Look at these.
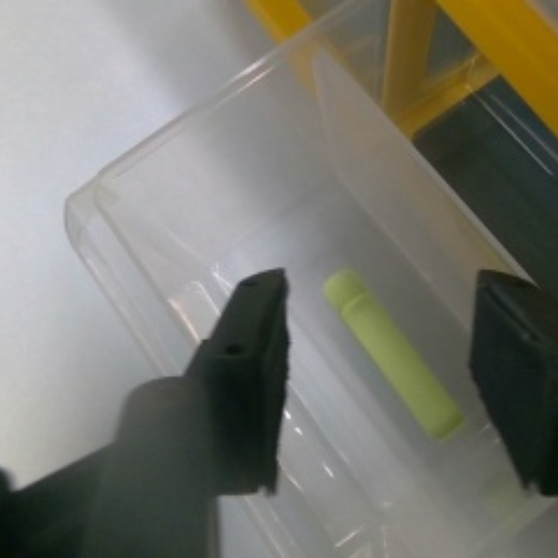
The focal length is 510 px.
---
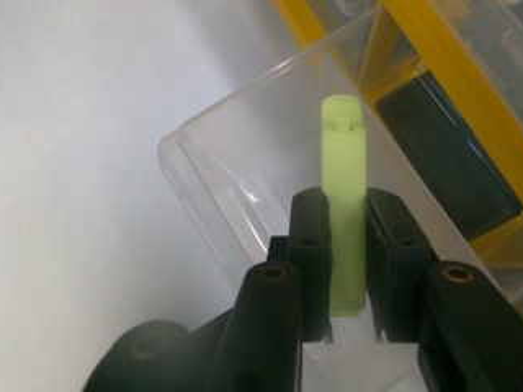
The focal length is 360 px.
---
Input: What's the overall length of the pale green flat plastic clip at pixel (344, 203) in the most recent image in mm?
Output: The real-world length of the pale green flat plastic clip at pixel (344, 203) in the most recent image comes to approximately 56 millimetres.
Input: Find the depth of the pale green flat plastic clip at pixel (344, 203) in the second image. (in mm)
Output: The depth of the pale green flat plastic clip at pixel (344, 203) in the second image is 88 millimetres.
